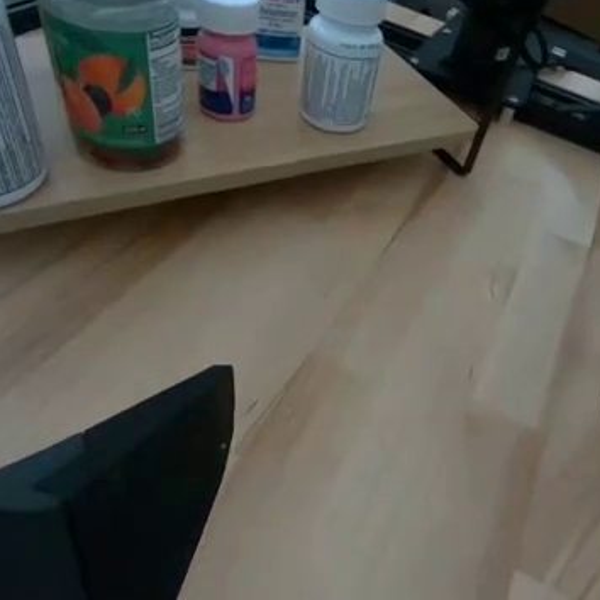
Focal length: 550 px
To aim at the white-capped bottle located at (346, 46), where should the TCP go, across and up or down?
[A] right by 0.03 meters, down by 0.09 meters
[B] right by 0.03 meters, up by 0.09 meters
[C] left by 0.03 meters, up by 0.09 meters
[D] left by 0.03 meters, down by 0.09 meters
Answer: C
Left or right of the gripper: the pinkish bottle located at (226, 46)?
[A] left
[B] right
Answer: A
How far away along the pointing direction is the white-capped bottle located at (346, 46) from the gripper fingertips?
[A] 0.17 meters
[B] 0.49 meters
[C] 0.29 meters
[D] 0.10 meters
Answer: C
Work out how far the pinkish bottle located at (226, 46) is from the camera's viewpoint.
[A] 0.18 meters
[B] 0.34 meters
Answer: B
